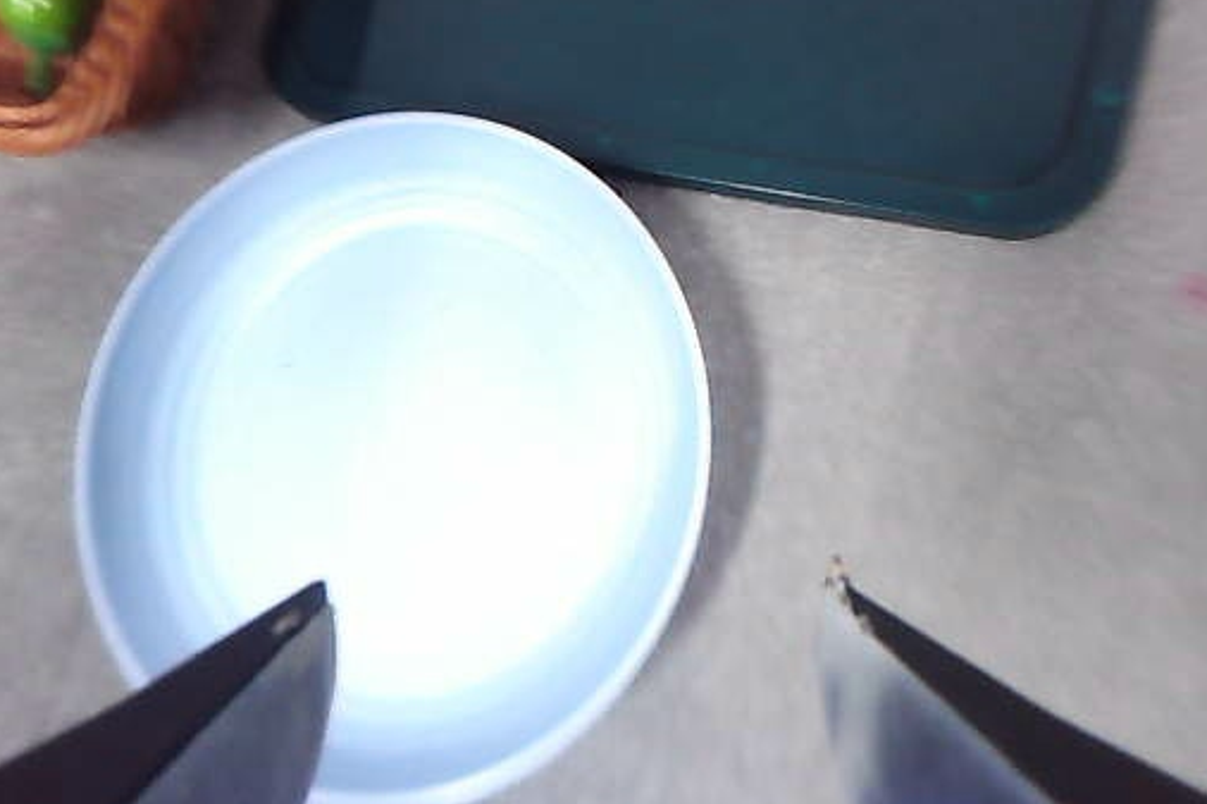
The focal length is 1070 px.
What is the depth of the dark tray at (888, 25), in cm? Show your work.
Actual size ≈ 25.9 cm
Edge pixels: (273, 34), (1141, 34)
Size in pixels = 1141 − 273 = 868 px
Distance from the camera = focal length × actual size ÷ size in pixels = 1070 × 25.9 ÷ 868 = 31.9 cm
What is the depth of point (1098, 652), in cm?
26.2
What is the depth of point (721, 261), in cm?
30.5
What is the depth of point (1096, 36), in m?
0.281
